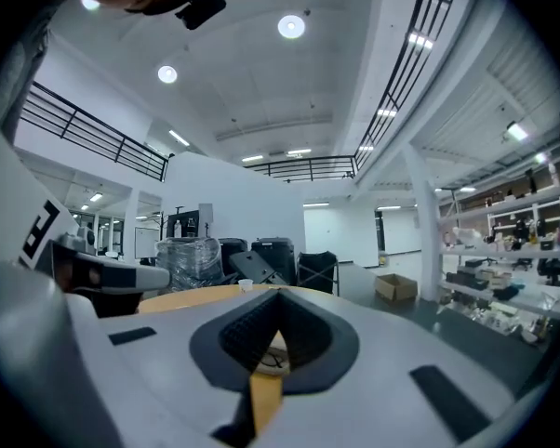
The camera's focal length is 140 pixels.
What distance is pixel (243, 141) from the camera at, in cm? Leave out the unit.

548.0

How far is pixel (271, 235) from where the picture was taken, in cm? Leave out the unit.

257.3

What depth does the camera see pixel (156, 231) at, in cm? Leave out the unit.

332.5

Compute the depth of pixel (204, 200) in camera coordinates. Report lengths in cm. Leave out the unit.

290.7

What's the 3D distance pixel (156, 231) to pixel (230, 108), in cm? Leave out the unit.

465.3

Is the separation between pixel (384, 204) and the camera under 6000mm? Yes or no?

yes

